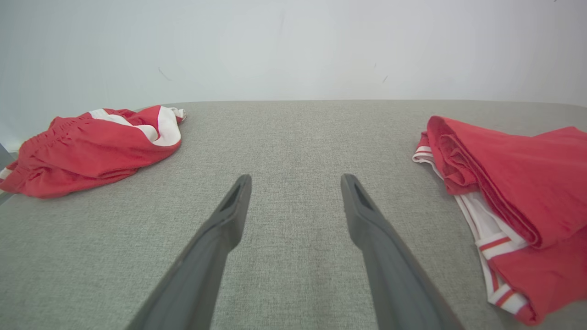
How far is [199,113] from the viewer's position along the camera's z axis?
0.391m

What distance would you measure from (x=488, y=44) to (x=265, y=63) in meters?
0.563

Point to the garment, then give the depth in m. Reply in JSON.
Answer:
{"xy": [489, 165], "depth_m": 0.188}

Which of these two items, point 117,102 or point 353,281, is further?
point 117,102

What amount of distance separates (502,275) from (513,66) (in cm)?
69.5

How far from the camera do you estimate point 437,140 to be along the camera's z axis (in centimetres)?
23.7

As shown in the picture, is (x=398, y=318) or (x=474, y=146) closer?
(x=398, y=318)

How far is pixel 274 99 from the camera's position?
613mm

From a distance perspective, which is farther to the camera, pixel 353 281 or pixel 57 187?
pixel 57 187

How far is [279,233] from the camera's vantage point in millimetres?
192

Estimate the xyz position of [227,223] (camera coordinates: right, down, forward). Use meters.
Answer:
(-0.024, 0.017, 0.081)

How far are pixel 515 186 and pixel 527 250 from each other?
50 millimetres

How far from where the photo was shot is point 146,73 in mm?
576

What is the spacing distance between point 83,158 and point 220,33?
1.463ft

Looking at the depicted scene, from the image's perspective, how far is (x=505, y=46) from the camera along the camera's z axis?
1.728 ft

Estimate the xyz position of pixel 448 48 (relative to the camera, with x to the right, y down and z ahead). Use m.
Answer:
(0.389, -0.321, 0.534)

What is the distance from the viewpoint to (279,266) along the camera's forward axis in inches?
6.77

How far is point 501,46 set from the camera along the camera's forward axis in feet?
1.728
